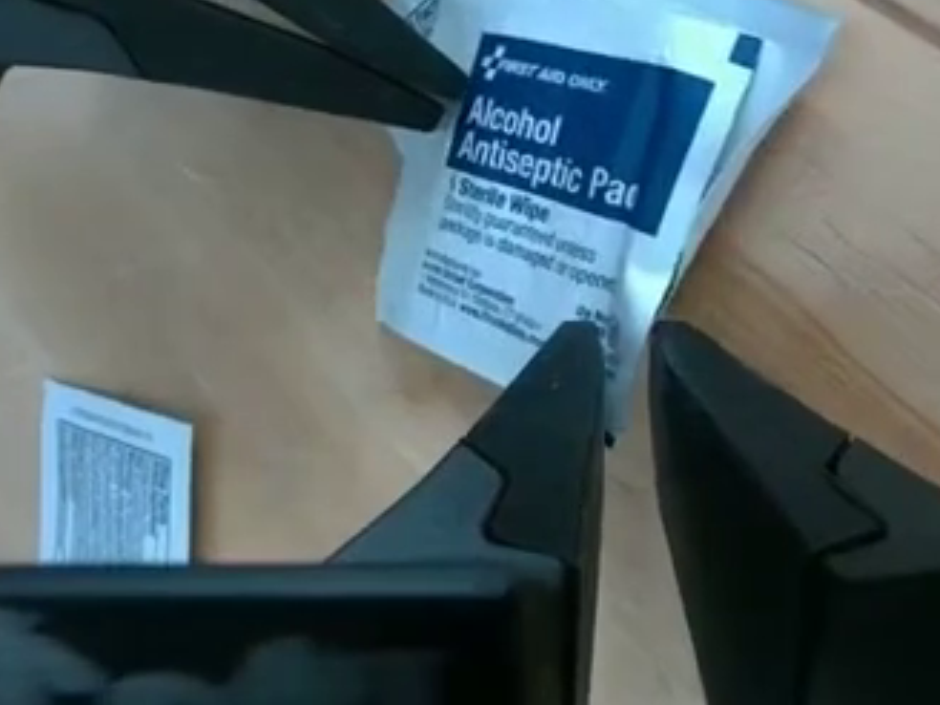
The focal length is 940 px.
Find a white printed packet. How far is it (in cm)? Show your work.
Location: (554, 184)
Edges: (476, 370), (610, 4)
Size in pixels = sqrt((610 - 476)^2 + (370 - 4)^2) = 390 px
Physical size ≈ 5.3 cm
Distance = focal length * physical size / size in pixels = 940 * 5.3 / 390 = 12.8 cm
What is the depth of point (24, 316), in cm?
18.7
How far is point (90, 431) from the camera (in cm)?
17.4
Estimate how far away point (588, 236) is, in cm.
12.1
